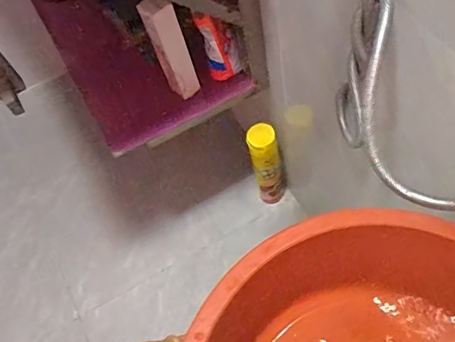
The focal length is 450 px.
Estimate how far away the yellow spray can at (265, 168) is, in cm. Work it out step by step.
Edge pixels: (257, 123), (276, 203)
Real span ≈ 19.8 cm
Apparent span = sqrt((276 - 257)^2 + (203 - 123)^2) = 82 px
Distance from the camera = focal length * real span / apparent span = 450 * 19.8 / 82 = 108.7 cm
